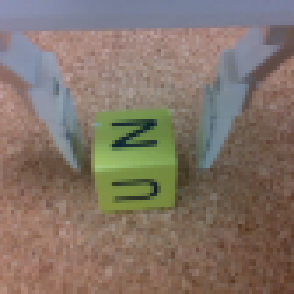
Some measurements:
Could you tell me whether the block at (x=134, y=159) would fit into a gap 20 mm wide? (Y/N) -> N.
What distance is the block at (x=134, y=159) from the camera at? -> 153 mm.
